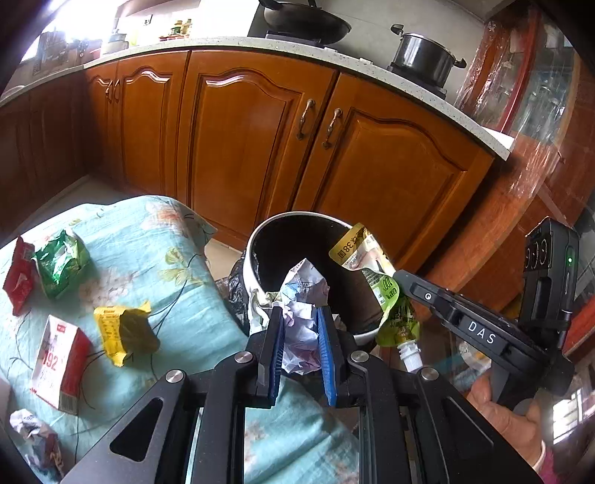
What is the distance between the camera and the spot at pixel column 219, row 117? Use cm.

57.2

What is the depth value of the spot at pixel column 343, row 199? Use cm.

65.0

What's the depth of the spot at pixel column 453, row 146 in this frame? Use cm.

45.0

